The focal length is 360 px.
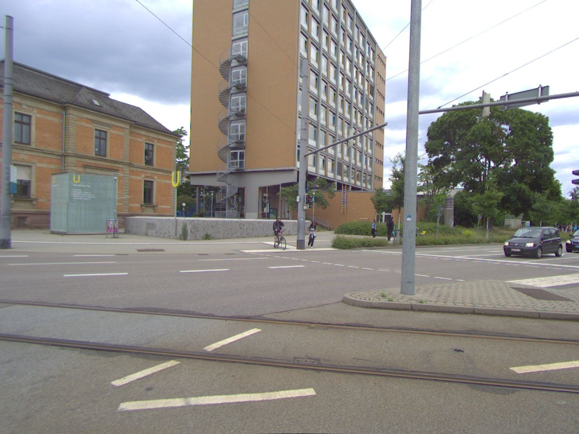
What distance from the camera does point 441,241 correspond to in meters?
26.8

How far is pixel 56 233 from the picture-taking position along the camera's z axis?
71.9ft

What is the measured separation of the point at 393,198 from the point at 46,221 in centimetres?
2951

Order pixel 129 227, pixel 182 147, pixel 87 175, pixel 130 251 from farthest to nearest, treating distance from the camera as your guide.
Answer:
pixel 182 147
pixel 129 227
pixel 87 175
pixel 130 251

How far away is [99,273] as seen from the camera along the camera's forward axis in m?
9.18

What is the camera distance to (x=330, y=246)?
2155 centimetres

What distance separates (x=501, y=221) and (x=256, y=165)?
4848 centimetres

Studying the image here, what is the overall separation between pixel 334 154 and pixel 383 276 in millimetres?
49555

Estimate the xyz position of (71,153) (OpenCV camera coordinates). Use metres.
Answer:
(-19.70, -5.49, 32.91)

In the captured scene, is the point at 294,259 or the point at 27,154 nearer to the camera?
the point at 294,259

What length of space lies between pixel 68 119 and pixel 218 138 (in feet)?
68.8

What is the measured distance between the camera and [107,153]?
36.0 meters

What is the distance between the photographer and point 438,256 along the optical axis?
15906 mm

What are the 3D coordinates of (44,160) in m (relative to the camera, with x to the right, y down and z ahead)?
(-21.25, -4.70, 31.74)

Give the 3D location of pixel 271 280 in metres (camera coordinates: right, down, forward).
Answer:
(-0.43, 1.49, 8.71)

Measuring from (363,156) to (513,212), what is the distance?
94.8 feet

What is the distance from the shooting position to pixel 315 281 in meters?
8.83

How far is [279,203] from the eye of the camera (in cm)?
5093

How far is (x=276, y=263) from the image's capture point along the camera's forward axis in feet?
41.2

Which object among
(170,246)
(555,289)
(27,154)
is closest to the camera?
(555,289)

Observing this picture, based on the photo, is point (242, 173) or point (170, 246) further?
point (242, 173)

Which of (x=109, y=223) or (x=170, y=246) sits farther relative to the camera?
(x=109, y=223)

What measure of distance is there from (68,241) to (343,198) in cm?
3343
